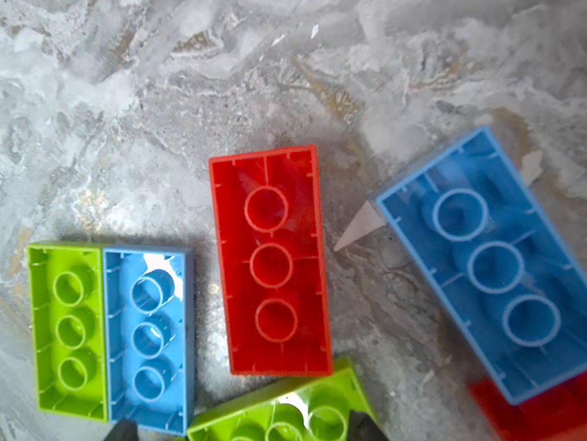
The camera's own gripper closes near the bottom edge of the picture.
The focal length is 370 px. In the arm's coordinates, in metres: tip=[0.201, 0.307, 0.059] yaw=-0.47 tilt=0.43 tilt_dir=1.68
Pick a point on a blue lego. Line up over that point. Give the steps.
Blue lego: pixel (465, 216)
Spot straight below the gripper: (264, 354)
Gap right in the image ≈ 0.059 m
Gap up in the image ≈ 0.051 m
Image right, in the arm's axes = (cos(yaw), sin(yaw)) = (cos(-0.47), sin(-0.47)) = (0.892, -0.453)
Image up, in the arm's axes = (-sin(yaw), cos(yaw)) = (0.453, 0.892)
Move = gap right × image right + gap up × image up = 0.059 × (0.892, -0.453) + 0.051 × (0.453, 0.892) = (0.076, 0.019) m
Target = tip + move = (0.201, 0.307) + (0.076, 0.019) = (0.277, 0.326) m
Distance to move = √(0.076² + 0.019²) = 0.078 m
Already lined up (within 0.02 m)? 0.078 ≥ 0.02, so no
